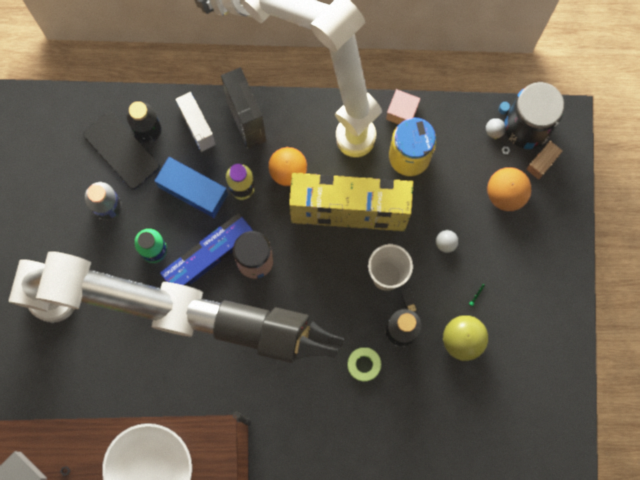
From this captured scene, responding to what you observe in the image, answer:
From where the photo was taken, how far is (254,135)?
2.214 metres

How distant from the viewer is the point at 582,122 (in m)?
2.295

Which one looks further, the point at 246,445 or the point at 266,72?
the point at 266,72

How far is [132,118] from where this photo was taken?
2181mm

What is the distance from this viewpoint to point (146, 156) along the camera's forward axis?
227.2 cm

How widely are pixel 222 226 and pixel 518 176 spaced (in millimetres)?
540

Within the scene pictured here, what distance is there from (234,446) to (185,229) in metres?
0.522

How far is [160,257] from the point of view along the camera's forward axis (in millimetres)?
2221

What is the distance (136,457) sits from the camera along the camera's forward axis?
1.864m

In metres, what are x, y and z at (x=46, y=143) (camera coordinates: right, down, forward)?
(-0.509, -0.179, 2.285)

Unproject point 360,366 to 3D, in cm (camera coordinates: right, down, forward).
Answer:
(7.3, 22.8, 221.1)

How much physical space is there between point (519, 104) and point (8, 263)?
0.964 m

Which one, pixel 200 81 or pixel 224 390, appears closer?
pixel 224 390

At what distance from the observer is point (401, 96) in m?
2.254

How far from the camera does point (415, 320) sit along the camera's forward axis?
6.818 feet

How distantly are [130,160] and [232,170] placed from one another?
9.02 inches

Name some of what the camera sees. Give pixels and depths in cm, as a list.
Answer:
- can (253, 254): 212.4 cm
- block (191, 187): 221.9 cm

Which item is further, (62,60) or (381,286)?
(62,60)
